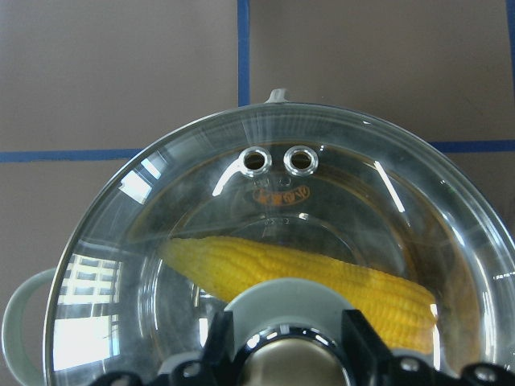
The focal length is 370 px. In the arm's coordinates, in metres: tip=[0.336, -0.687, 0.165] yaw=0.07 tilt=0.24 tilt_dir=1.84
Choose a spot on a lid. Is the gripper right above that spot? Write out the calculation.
Lid: at (320, 192)
Where the gripper would land: (287, 330)
Error right in the image ~ 0.025 m
Error up in the image ~ 0.070 m
Image right, in the arm's axes = (cos(yaw), sin(yaw)) = (cos(0.07), sin(0.07)) = (0.998, 0.070)
Image up, in the arm's axes = (-sin(yaw), cos(yaw)) = (-0.070, 0.998)
Move = error right * image right + error up * image up = 0.025 * (0.998, 0.070) + 0.070 * (-0.070, 0.998) = (0.020, 0.072) m
New position = tip + move = (0.336, -0.687) + (0.020, 0.072) = (0.356, -0.615) m
Length of the move = sqrt(0.020**2 + 0.072**2) = 0.075 m
Lined up (within 0.02 m)? 0.075 >= 0.02, so no
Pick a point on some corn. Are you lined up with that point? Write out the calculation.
Corn: at (224, 264)
Where the gripper would land: (287, 330)
Error right in the image ~ -0.038 m
Error up in the image ~ 0.025 m
Image right, in the arm's axes = (cos(yaw), sin(yaw)) = (cos(0.07), sin(0.07)) = (0.998, 0.070)
Image up, in the arm's axes = (-sin(yaw), cos(yaw)) = (-0.070, 0.998)
Move = error right * image right + error up * image up = -0.038 * (0.998, 0.070) + 0.025 * (-0.070, 0.998) = (-0.040, 0.022) m
New position = tip + move = (0.336, -0.687) + (-0.040, 0.022) = (0.296, -0.665) m
Length of the move = sqrt((-0.040)**2 + 0.022**2) = 0.046 m
Lined up (within 0.02 m)? 0.046 >= 0.02, so no
